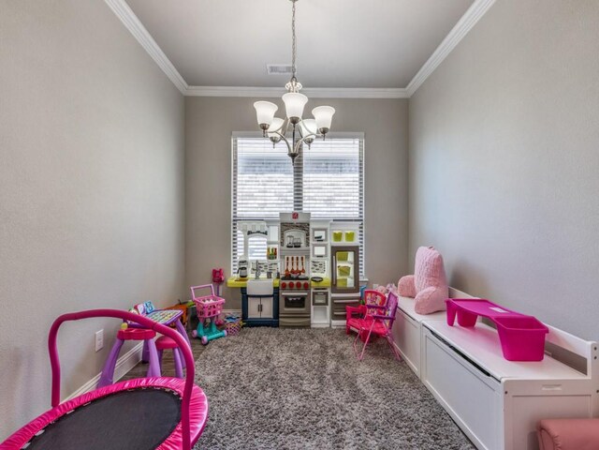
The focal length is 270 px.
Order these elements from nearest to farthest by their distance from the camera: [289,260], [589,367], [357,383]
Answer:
1. [589,367]
2. [357,383]
3. [289,260]

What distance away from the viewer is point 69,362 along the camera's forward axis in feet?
5.86

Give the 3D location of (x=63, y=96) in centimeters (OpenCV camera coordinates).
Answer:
(-151, -82, 173)

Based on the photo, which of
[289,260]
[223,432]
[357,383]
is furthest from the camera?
[289,260]

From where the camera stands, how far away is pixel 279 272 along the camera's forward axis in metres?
3.69

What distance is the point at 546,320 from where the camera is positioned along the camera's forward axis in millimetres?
1686

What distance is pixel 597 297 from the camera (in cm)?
140

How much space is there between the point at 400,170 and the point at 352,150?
0.73 m

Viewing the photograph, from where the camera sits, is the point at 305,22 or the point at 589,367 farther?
the point at 305,22

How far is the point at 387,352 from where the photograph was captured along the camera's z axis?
2729 mm

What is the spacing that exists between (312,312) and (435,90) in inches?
118

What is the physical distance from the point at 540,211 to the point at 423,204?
5.50 feet

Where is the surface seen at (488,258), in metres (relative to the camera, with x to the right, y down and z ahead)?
(1.53, 0.27, 2.20)

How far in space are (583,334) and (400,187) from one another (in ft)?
8.57

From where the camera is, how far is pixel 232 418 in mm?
1814

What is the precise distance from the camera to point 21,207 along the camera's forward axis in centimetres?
146

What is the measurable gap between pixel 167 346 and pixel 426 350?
207cm

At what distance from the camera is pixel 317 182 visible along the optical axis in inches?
151

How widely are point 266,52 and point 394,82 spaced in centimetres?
173

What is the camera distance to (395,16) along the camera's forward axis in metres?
2.39

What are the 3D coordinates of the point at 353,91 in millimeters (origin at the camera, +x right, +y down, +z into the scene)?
(735, -1822, 3703)

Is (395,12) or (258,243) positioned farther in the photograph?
(258,243)

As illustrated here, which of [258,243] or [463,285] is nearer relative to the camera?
[463,285]
